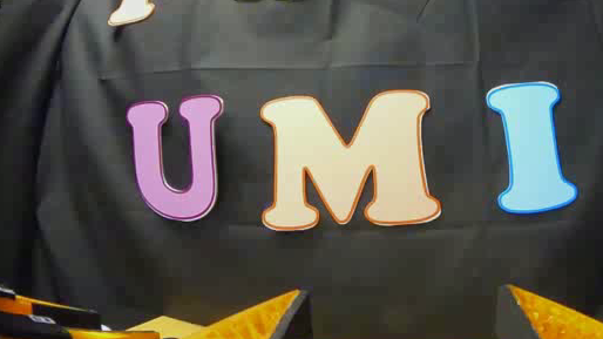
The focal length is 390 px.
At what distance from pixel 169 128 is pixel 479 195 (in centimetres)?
72.5

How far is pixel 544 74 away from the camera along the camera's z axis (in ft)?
2.205

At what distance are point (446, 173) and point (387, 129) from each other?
6.23 inches

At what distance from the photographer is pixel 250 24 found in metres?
0.893

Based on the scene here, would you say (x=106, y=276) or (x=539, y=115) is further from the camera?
(x=106, y=276)

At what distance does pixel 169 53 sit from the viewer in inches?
36.61

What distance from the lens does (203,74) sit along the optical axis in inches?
34.98

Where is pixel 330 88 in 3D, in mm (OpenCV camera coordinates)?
(60, -201, 806)

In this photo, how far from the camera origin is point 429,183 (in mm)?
713

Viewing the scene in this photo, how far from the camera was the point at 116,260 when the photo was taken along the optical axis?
947 mm

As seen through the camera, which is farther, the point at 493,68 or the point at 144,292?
the point at 144,292

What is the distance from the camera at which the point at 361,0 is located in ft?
2.744

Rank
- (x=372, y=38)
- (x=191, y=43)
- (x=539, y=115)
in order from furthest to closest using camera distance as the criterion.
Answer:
(x=191, y=43) > (x=372, y=38) > (x=539, y=115)

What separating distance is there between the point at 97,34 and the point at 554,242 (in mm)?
1404

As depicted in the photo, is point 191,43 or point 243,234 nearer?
point 243,234

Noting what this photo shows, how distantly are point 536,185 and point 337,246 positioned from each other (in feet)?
1.416

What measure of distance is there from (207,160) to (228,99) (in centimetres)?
16.9

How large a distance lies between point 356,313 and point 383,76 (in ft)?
1.913

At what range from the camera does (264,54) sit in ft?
2.830

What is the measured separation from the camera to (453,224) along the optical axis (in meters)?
0.686

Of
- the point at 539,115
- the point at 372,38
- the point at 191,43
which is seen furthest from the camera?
the point at 191,43

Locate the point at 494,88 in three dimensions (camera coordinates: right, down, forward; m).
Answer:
(0.408, -0.195, 0.705)

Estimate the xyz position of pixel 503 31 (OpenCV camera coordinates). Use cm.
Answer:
(45.7, -36.5, 71.8)
